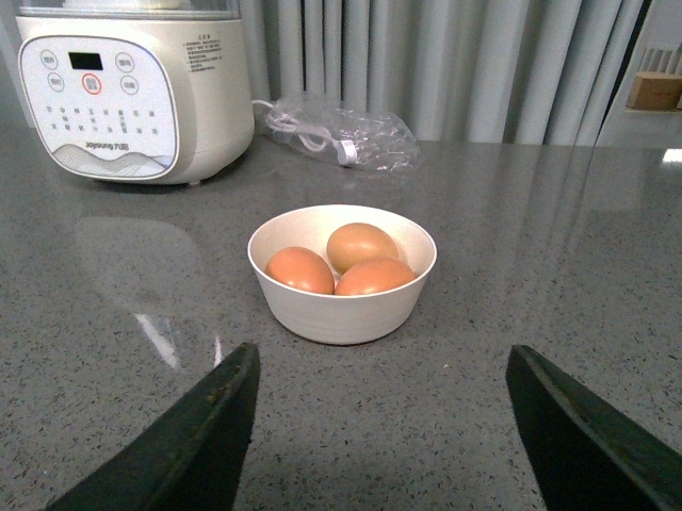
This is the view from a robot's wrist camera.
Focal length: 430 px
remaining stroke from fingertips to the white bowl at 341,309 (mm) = 108
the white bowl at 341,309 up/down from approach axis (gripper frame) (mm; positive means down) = +67
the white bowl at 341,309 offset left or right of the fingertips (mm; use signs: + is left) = +9
